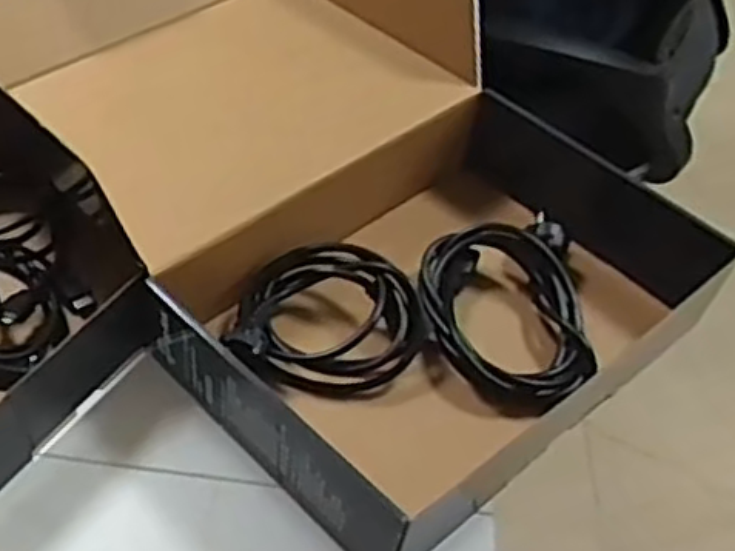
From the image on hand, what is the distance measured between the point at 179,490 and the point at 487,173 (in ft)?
1.71

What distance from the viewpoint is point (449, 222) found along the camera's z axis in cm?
76.4

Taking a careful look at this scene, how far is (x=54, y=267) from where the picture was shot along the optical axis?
0.67m

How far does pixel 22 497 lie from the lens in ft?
1.79

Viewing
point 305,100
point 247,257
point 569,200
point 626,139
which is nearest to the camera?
point 247,257

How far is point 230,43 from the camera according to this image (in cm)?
78.5

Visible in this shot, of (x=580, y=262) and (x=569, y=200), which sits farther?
(x=569, y=200)

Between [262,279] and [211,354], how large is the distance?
0.364 ft

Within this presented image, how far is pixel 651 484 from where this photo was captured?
149.6 cm

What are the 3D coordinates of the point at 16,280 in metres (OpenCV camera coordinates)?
(-0.257, 0.004, 0.648)

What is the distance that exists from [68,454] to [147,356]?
9.3 centimetres

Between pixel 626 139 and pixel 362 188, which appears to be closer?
pixel 362 188

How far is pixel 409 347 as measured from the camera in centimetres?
64.2

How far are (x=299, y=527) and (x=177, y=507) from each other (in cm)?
7.7

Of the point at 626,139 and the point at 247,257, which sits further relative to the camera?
the point at 626,139

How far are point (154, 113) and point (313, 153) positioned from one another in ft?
0.45

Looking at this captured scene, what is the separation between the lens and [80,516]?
53.9 centimetres

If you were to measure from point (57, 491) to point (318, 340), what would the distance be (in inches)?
8.55

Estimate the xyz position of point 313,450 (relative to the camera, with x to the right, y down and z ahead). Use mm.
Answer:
(-32, 101, 525)

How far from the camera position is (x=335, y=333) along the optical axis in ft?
2.20

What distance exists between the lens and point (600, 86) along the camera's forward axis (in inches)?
50.26

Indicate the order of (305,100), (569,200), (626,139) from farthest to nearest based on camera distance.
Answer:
(626,139), (569,200), (305,100)

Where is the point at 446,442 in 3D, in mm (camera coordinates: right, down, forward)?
(51, 112, 618)
